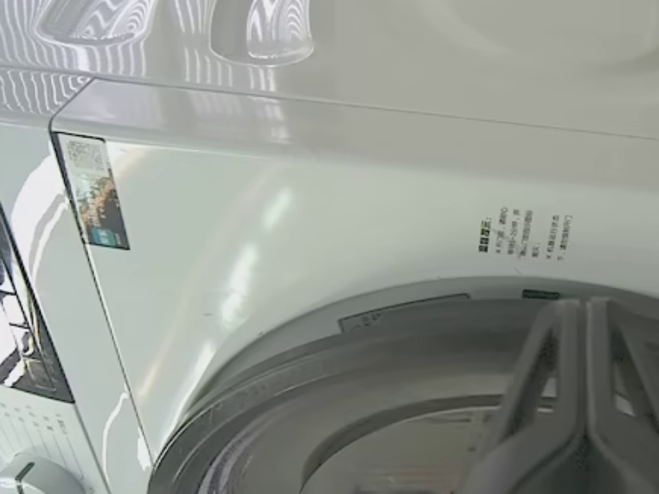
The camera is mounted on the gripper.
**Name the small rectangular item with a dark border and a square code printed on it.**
a sticker with a QR code

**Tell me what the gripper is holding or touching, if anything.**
The gripper doesn't appear to be holding anything; its fingers are in front of the round door.

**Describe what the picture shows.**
A close, sideways view of the front of a white washing machine, with its round door, a sticker, printed text and part of the control panel in view, and a grey gripper at the lower right.

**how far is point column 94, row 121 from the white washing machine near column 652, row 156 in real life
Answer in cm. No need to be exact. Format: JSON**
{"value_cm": 29}

